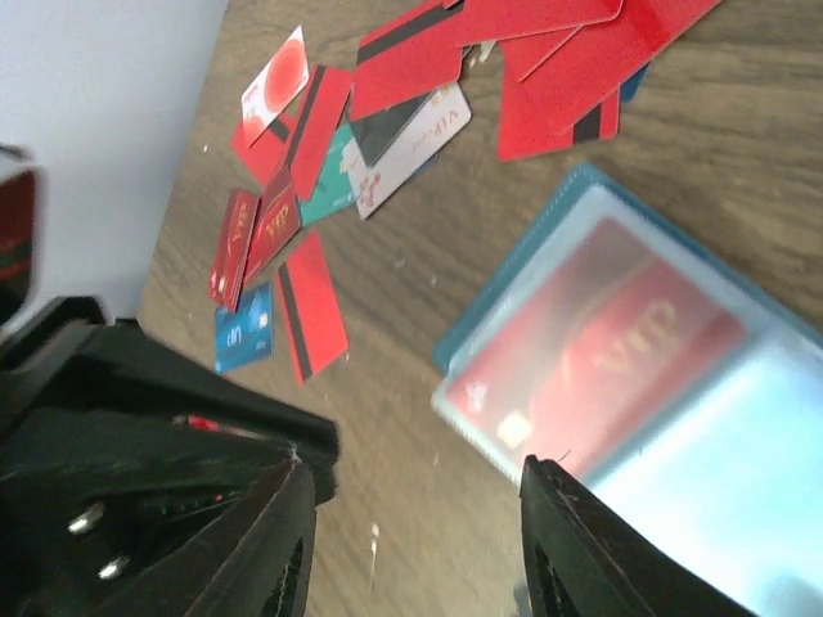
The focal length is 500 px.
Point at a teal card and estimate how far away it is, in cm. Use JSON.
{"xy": [332, 196], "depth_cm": 31.1}
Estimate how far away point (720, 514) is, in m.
0.142
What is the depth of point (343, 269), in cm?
29.5
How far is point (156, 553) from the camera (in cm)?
14.7
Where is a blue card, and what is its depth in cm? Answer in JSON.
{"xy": [244, 341], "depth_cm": 36.8}
